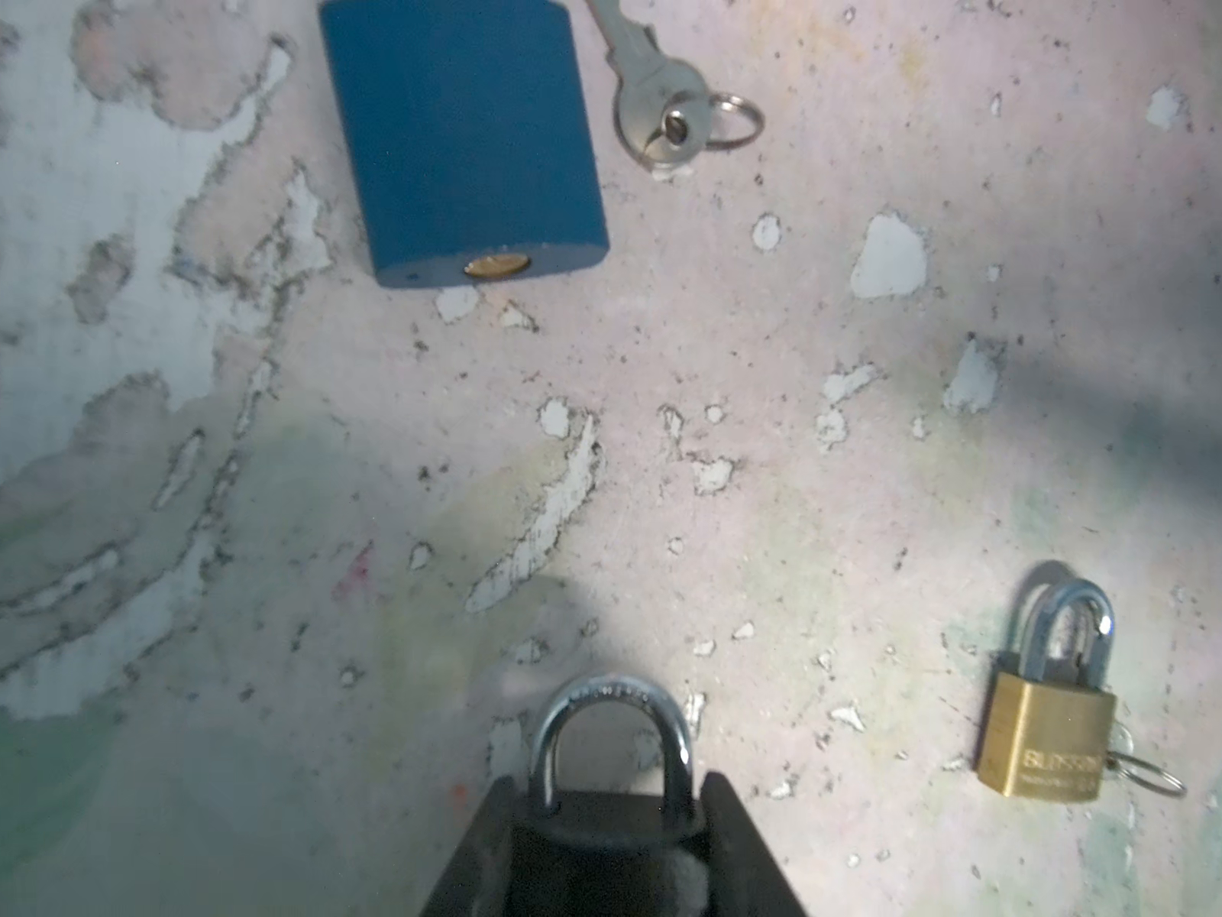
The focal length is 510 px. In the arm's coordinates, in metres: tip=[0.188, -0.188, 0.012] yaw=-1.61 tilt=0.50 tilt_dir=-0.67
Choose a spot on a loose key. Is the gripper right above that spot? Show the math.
Loose key: at (657, 104)
Going straight down, the gripper lands at: (599, 800)
Gap right in the image ~ 0.014 m
Gap up in the image ~ 0.121 m
Image right, in the arm's axes = (cos(yaw), sin(yaw)) = (cos(-1.61), sin(-1.61)) = (-0.039, -0.999)
Image up, in the arm's axes = (-sin(yaw), cos(yaw)) = (0.999, -0.039)
Move = gap right * image right + gap up * image up = 0.014 * (-0.039, -0.999) + 0.121 * (0.999, -0.039) = (0.120, -0.019) m
Goal = tip + move = (0.188, -0.188) + (0.120, -0.019) = (0.308, -0.207) m
Distance to move = sqrt(0.120**2 + (-0.019)**2) = 0.121 m
Lined up (within 0.02 m)? 0.121 >= 0.02, so no
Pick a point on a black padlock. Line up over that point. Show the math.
Black padlock: at (609, 834)
Going straight down, the gripper lands at: (599, 800)
Gap right in the image ~ -0.003 m
Gap up in the image ~ 0.004 m
Image right, in the arm's axes = (cos(yaw), sin(yaw)) = (cos(-1.61), sin(-1.61)) = (-0.039, -0.999)
Image up, in the arm's axes = (-sin(yaw), cos(yaw)) = (0.999, -0.039)
Move = gap right * image right + gap up * image up = -0.003 * (-0.039, -0.999) + 0.004 * (0.999, -0.039) = (0.004, 0.003) m
Goal = tip + move = (0.188, -0.188) + (0.004, 0.003) = (0.192, -0.185) m
Distance to move = sqrt(0.004**2 + 0.003**2) = 0.005 m
Lined up to begin with (within 0.02 m)? 0.005 < 0.02, so yes
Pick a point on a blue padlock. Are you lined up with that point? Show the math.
Blue padlock: at (462, 134)
Going straight down, the gripper lands at: (599, 800)
Gap right in the image ~ -0.023 m
Gap up in the image ~ 0.102 m
Image right, in the arm's axes = (cos(yaw), sin(yaw)) = (cos(-1.61), sin(-1.61)) = (-0.039, -0.999)
Image up, in the arm's axes = (-sin(yaw), cos(yaw)) = (0.999, -0.039)
Move = gap right * image right + gap up * image up = -0.023 * (-0.039, -0.999) + 0.102 * (0.999, -0.039) = (0.103, 0.019) m
Goal = tip + move = (0.188, -0.188) + (0.103, 0.019) = (0.291, -0.169) m
Distance to move = sqrt(0.103**2 + 0.019**2) = 0.105 m
Lined up (within 0.02 m)? 0.105 >= 0.02, so no
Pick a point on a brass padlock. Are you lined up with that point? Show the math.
Brass padlock: at (1045, 738)
Going straight down, the gripper lands at: (599, 800)
Gap right in the image ~ 0.112 m
Gap up in the image ~ -0.006 m (as if seen from straight overhead; perspective puts the point's pixel above the landing spot)
Image right, in the arm's axes = (cos(yaw), sin(yaw)) = (cos(-1.61), sin(-1.61)) = (-0.039, -0.999)
Image up, in the arm's axes = (-sin(yaw), cos(yaw)) = (0.999, -0.039)
Move = gap right * image right + gap up * image up = 0.112 * (-0.039, -0.999) + (-0.006) * (0.999, -0.039) = (-0.010, -0.112) m
Goal = tip + move = (0.188, -0.188) + (-0.010, -0.112) = (0.178, -0.300) m
Distance to move = sqrt((-0.010)**2 + (-0.112)**2) = 0.112 m
Lined up (within 0.02 m)? 0.112 >= 0.02, so no
